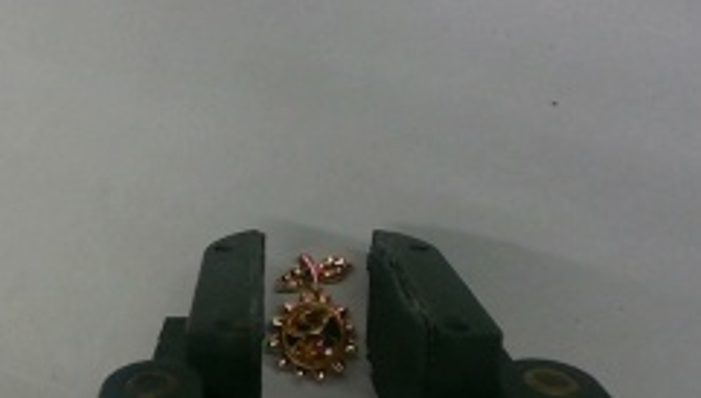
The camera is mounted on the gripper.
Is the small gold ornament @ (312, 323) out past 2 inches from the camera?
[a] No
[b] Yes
[b] Yes

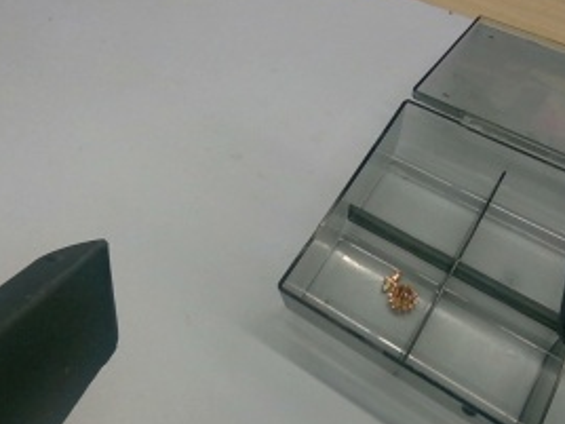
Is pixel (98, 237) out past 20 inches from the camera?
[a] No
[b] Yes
[a] No

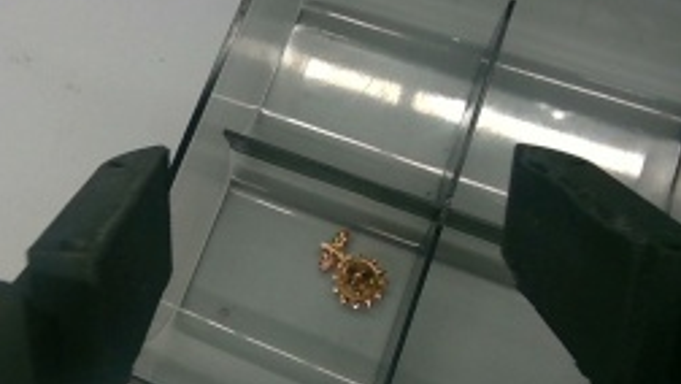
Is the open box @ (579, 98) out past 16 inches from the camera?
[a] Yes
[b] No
[b] No

